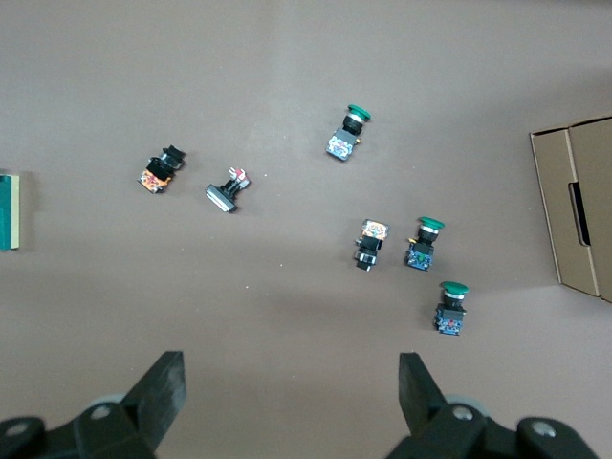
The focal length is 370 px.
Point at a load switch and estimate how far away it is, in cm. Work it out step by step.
Position in the image: (235, 188)
Edge pixels: (216, 204), (246, 173)
Size in pixels = √((246 − 216)² + (204 − 173)²) = 43 px
True size ≈ 6.6 cm
Depth = focal length × true size / size in pixels = 370 × 6.6 / 43 = 56.8 cm
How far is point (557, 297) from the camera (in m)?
0.587
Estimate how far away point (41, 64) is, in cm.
57.9
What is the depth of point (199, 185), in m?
0.591
